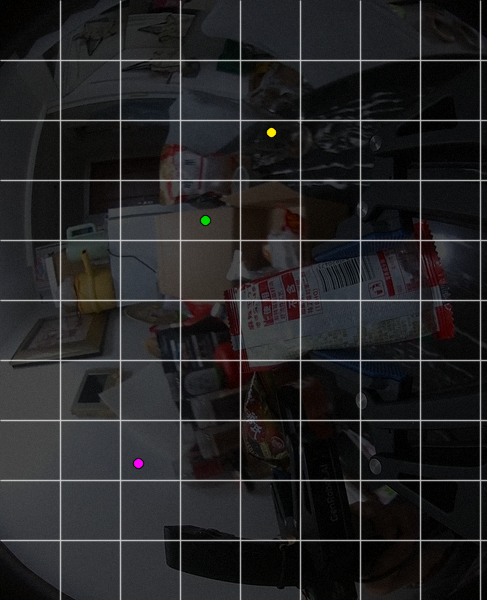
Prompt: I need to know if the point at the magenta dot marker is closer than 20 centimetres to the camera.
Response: Nope

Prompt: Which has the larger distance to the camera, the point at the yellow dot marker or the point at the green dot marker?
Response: The point at the green dot marker

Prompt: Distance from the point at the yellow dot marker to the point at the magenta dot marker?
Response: 72.3 centimetres

